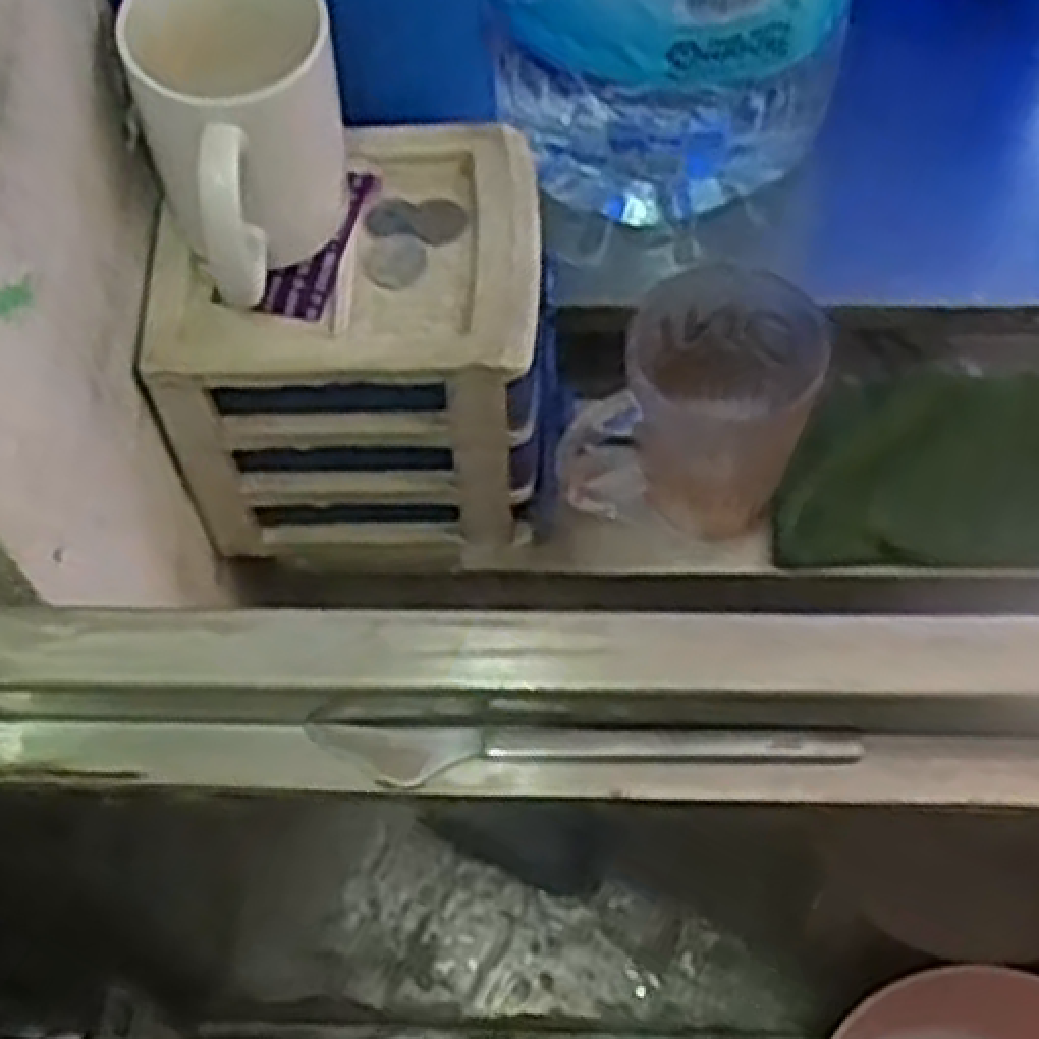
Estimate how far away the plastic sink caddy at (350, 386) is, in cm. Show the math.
Opposite edges: (361, 127), (361, 563)
Physical size ≈ 21.2 cm
Size in pixels = 563 − 127 = 436 px
Focal length ≈ 1360 px
Distance from the camera = focal length × physical size / size in pixels = 1360 × 21.2 / 436 = 66.1 cm
